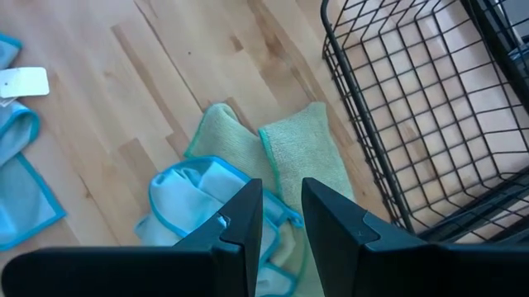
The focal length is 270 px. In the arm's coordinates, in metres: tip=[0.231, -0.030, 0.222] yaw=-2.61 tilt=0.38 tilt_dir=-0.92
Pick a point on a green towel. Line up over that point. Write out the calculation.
Green towel: at (302, 148)
Spot straight below the gripper: (281, 167)
Error right in the image ≈ 0.022 m
Error up in the image ≈ 0.020 m
Image right, in the arm's axes = (cos(yaw), sin(yaw)) = (cos(-2.61), sin(-2.61)) = (-0.862, -0.507)
Image up, in the arm's axes = (-sin(yaw), cos(yaw)) = (0.507, -0.862)
Move = error right · image right + error up · image up = 0.022 · (-0.862, -0.507) + 0.020 · (0.507, -0.862) = (-0.009, -0.028) m
New position = tip + move = (0.231, -0.030) + (-0.009, -0.028) = (0.222, -0.058) m
Distance to move = √((-0.009)² + (-0.028)²) = 0.029 m
Lined up before the move (within 0.02 m)? 0.029 ≥ 0.02, so no
